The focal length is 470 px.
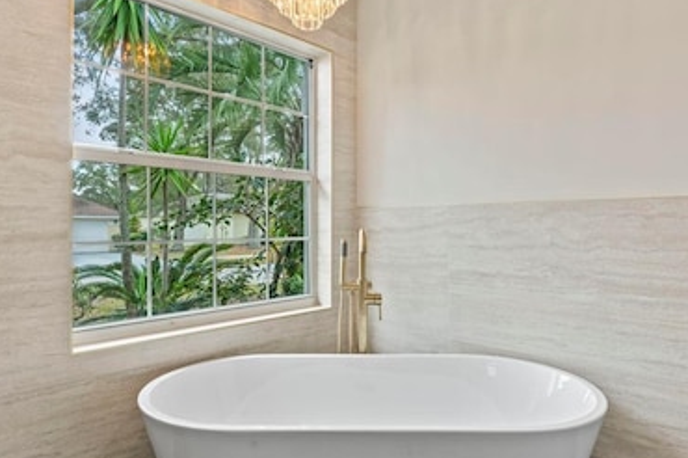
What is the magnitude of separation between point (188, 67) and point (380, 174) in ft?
3.47

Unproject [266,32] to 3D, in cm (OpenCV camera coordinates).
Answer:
(-36, -94, 228)

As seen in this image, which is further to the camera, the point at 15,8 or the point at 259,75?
the point at 259,75

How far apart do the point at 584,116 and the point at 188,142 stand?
1.66 metres

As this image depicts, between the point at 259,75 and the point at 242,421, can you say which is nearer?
the point at 242,421

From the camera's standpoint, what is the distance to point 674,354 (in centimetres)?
160

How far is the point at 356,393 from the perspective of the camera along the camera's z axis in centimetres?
209

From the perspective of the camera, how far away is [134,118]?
6.41 ft

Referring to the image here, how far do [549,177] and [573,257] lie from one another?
1.12ft

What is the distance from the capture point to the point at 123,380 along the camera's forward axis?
1791 millimetres

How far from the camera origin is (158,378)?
172cm

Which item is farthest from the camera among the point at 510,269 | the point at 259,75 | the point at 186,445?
the point at 259,75

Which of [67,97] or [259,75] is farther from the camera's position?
[259,75]

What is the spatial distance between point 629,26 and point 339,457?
1788 mm

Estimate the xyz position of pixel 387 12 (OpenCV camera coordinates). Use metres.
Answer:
(0.24, -1.14, 2.47)

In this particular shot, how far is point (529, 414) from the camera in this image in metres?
1.79

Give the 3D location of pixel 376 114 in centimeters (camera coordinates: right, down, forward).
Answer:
(18, -62, 255)

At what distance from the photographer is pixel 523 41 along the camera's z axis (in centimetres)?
199

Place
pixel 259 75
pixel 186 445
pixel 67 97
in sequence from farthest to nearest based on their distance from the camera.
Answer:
pixel 259 75
pixel 67 97
pixel 186 445

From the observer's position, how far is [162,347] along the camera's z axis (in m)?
1.90

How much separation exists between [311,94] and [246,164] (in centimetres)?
61

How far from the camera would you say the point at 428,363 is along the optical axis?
2.05 metres

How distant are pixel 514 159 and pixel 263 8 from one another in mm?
1343
